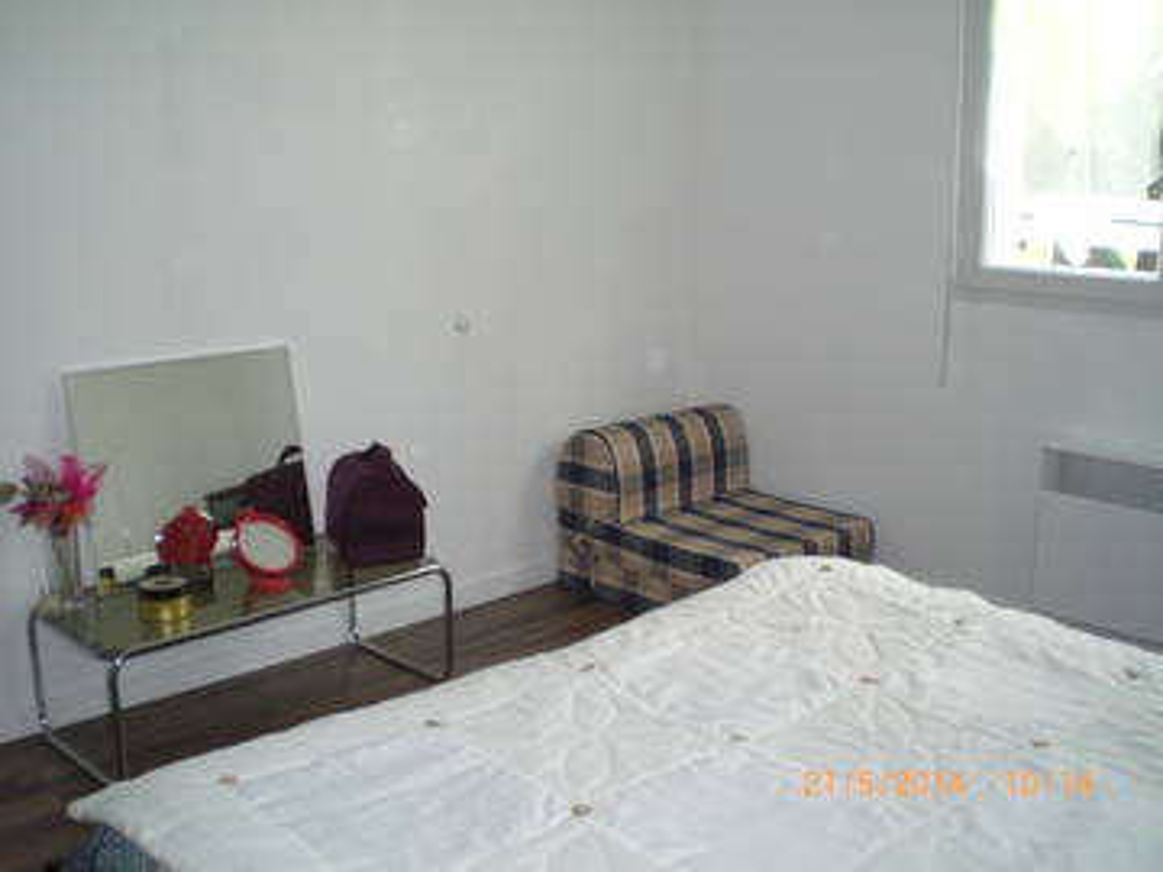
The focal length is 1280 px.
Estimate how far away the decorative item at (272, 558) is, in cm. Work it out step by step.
Endpoints: (268, 514), (268, 595)
Actual size ~ 23.6 cm
Size in the image = 595 - 514 = 81 px
Distance = focal length * actual size / size in the image = 1280 * 23.6 / 81 = 372.9 cm
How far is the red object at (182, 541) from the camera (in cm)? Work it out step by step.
Endpoints: (187, 505), (187, 568)
Actual size ~ 19.5 cm
Size in the image = 568 - 505 = 63 px
Distance = focal length * actual size / size in the image = 1280 * 19.5 / 63 = 396.2 cm
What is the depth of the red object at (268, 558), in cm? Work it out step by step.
Endpoints: (268, 514), (268, 595)
Actual size ~ 23.5 cm
Size in the image = 595 - 514 = 81 px
Distance = focal length * actual size / size in the image = 1280 * 23.5 / 81 = 371.4 cm
